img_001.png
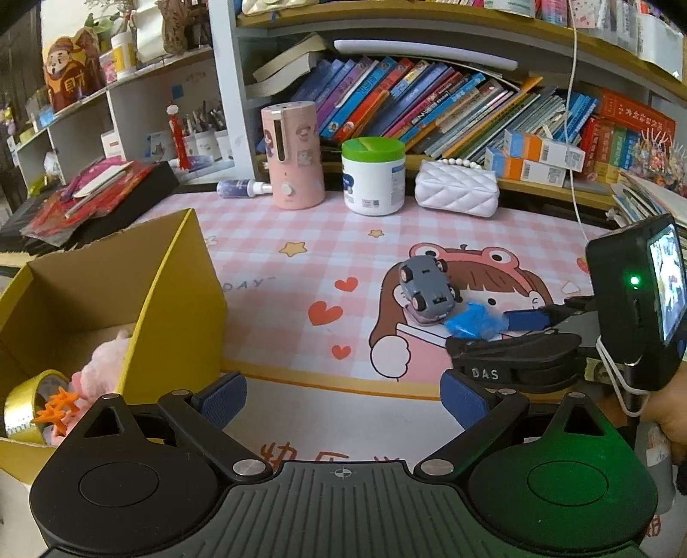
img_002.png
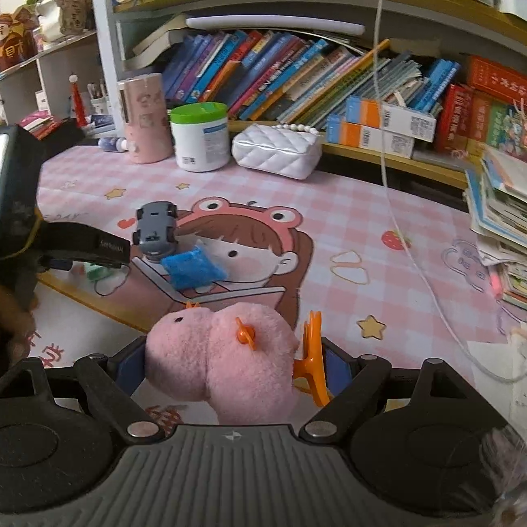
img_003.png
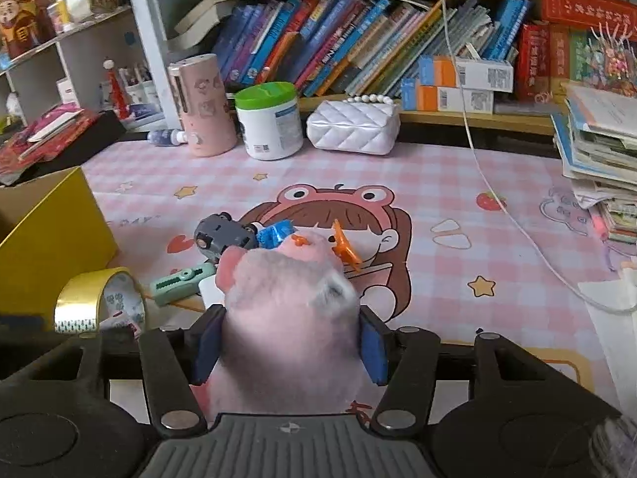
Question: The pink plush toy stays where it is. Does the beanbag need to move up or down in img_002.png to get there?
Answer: Down.

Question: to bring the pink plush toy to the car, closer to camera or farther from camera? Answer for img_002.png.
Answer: Farther.

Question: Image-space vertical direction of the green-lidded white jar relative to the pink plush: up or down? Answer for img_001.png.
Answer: Up.

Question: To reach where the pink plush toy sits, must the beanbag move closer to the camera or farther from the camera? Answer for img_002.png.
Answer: Closer.

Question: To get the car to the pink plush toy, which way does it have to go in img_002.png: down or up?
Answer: Down.

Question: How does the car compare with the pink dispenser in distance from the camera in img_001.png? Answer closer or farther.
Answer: Closer.

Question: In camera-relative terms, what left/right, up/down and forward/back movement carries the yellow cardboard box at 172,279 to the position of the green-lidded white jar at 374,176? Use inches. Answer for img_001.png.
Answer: Right: 6.1 inches, then up: 6.0 inches, then forward: 8.7 inches.

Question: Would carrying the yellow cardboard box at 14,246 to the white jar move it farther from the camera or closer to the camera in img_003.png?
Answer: Farther.

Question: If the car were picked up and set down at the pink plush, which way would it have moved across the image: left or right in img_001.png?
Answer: Left.

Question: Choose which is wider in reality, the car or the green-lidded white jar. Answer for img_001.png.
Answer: The green-lidded white jar.

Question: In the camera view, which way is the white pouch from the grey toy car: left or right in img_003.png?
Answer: Right.

